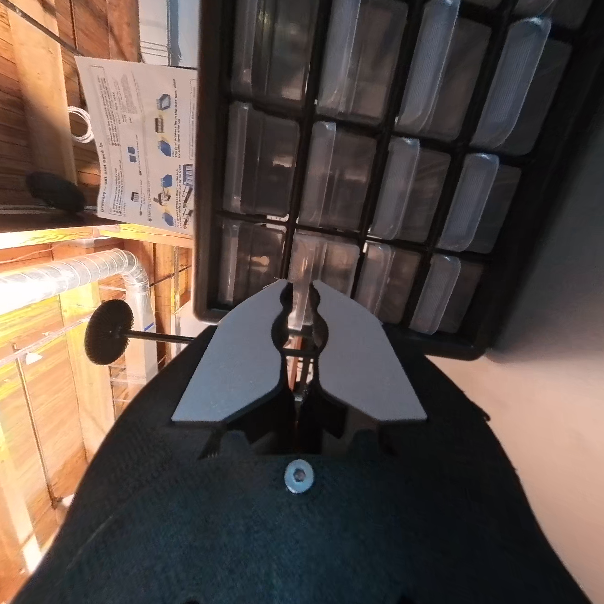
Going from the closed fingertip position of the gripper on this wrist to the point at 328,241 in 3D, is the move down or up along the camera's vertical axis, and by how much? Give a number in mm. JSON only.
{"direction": "up", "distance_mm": 29}

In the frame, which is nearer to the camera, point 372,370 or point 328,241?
point 372,370

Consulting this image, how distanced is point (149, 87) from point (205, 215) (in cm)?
50.3

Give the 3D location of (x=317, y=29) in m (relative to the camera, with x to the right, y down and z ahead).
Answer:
(0.008, -0.140, 0.130)

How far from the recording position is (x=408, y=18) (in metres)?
0.13

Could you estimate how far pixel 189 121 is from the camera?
463 mm

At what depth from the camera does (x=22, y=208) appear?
2179 mm

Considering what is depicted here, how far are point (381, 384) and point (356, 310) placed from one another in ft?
0.12

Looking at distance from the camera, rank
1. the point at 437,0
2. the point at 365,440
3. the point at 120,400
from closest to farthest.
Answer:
1. the point at 365,440
2. the point at 437,0
3. the point at 120,400

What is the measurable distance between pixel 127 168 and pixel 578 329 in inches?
27.72

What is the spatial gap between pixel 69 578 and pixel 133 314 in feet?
12.82

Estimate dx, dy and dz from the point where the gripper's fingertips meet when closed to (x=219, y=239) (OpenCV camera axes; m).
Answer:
(-0.051, -0.030, 0.015)

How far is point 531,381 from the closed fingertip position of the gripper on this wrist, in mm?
151

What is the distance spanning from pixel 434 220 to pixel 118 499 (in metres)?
0.19

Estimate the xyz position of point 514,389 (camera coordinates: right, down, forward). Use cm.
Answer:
(13.7, 5.6, 16.3)

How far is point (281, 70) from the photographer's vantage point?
13.5 cm

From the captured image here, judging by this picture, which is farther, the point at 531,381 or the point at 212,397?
the point at 531,381

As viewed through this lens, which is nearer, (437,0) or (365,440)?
(365,440)

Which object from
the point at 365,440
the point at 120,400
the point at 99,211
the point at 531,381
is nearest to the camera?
the point at 365,440

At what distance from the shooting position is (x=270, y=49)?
0.13 metres

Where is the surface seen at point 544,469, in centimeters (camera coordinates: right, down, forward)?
(13.3, 9.2, 13.9)

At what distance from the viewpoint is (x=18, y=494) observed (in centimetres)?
239.1

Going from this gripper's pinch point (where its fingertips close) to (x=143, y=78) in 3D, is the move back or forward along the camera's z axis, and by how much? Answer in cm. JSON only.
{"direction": "forward", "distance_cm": 30.5}

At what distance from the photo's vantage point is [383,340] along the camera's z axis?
0.286 feet

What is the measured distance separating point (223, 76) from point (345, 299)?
0.13 m

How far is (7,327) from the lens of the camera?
245.0cm

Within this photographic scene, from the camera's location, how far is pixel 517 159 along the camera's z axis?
154 mm
